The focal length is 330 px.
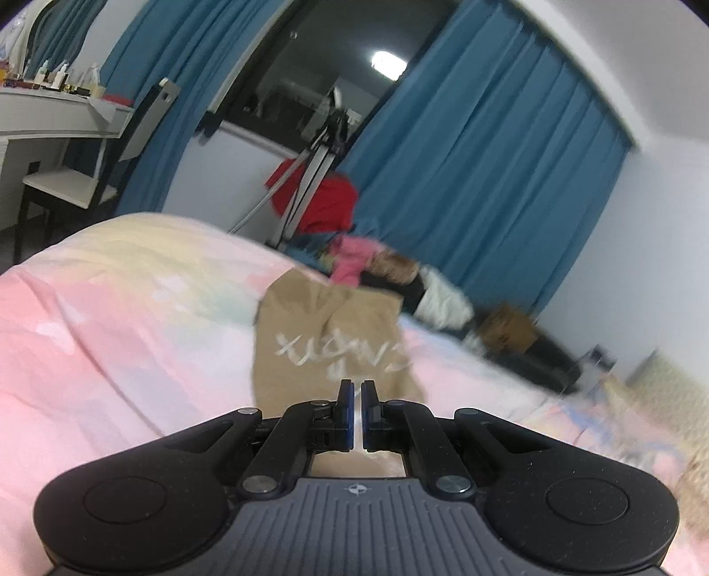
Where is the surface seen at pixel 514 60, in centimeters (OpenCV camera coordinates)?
(86.7, -142.0, 132.6)

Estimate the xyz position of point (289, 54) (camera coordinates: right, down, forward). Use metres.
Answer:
(-0.381, -1.377, 1.359)

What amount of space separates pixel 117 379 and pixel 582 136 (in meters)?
2.45

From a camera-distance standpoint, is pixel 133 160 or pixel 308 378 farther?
pixel 133 160

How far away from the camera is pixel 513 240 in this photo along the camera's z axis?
1.81 metres

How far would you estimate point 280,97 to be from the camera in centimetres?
145.5

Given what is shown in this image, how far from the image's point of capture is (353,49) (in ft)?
4.57

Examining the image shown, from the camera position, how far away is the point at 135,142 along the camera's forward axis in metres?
0.88

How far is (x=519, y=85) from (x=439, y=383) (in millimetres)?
1823

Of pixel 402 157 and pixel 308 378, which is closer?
pixel 308 378

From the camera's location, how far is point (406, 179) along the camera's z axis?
1.56 metres

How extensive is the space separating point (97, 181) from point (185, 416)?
1.43 m

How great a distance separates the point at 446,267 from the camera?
5.956ft

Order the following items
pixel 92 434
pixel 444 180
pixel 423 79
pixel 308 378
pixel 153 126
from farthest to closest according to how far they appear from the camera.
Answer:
pixel 444 180
pixel 423 79
pixel 153 126
pixel 308 378
pixel 92 434

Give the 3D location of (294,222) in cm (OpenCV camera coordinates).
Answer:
(-25.6, -34.9, 124.8)

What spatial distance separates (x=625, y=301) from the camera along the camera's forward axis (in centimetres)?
149.8

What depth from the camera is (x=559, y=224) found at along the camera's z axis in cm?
182.1

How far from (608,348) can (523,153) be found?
122.2 cm

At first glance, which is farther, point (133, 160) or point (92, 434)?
point (133, 160)

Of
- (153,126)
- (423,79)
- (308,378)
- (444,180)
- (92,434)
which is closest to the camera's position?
(92,434)

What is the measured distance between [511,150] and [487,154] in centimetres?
17.7

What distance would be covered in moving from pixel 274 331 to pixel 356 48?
1764 mm

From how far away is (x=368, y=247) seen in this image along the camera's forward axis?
1472 millimetres
